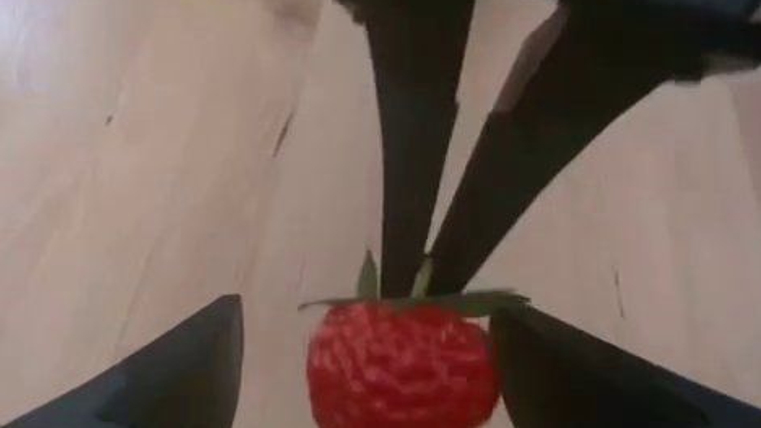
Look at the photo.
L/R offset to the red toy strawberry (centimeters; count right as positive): +0.5
